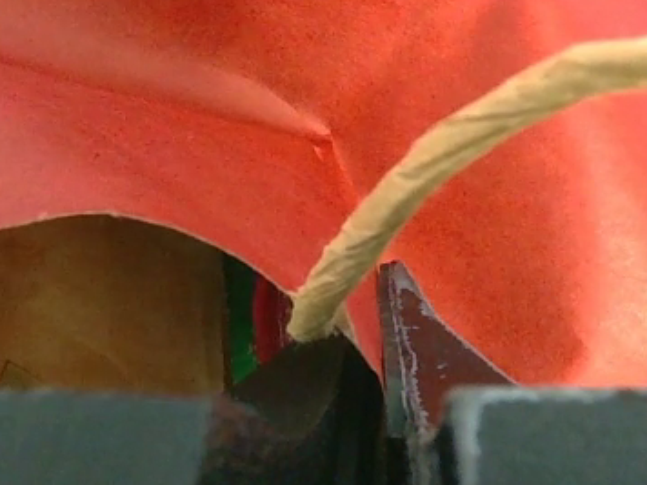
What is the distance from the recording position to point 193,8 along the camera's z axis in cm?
14.9

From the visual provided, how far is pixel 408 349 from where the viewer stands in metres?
0.10

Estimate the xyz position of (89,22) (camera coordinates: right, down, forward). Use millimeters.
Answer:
(-47, -45, 146)

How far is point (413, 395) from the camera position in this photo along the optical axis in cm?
8.0

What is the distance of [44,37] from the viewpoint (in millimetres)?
143

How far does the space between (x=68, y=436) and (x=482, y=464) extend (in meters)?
0.02

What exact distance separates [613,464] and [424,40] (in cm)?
13.5

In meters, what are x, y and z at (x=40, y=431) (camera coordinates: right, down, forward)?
(-0.013, 0.009, 0.035)

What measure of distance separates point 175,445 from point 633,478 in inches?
0.82

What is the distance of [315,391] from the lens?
8.2 cm

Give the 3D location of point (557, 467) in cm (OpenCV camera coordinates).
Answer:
(1.0, 1.0, 3.2)

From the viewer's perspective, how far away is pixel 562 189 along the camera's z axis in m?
0.15

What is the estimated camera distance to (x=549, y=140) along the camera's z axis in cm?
15.2

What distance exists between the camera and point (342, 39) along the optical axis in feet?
0.51

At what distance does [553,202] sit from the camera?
0.15 metres
